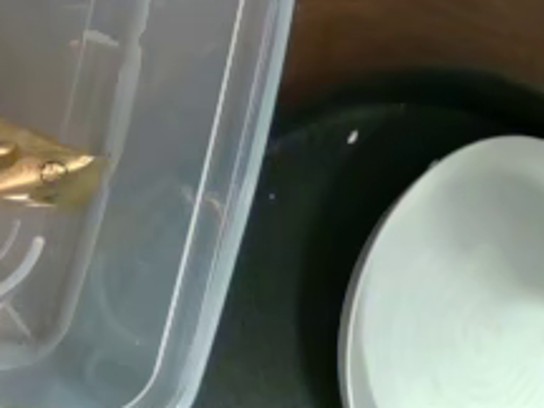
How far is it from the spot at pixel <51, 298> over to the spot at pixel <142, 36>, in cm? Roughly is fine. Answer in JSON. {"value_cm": 10}
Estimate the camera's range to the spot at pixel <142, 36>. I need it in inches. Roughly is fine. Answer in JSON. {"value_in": 12}
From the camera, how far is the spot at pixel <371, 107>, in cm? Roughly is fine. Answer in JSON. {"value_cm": 35}
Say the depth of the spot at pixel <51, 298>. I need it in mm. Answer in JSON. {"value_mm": 286}
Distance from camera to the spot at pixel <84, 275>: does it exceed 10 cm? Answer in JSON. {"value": true}
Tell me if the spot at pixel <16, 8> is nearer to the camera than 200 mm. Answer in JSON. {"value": false}
